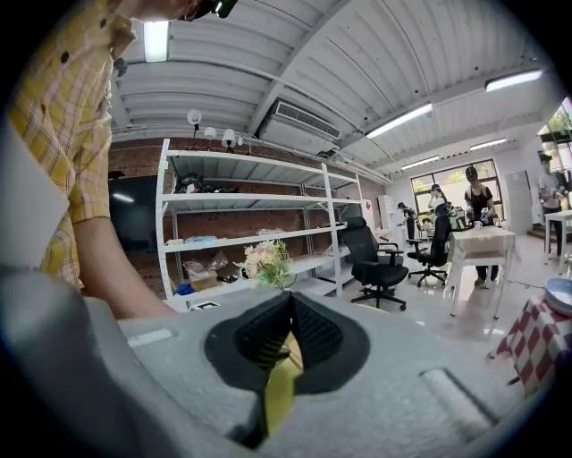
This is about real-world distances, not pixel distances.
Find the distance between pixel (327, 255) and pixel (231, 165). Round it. approximately 1.9 m
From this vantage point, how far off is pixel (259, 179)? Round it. approximately 2.1 m
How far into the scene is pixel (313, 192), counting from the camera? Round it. approximately 2.8 m
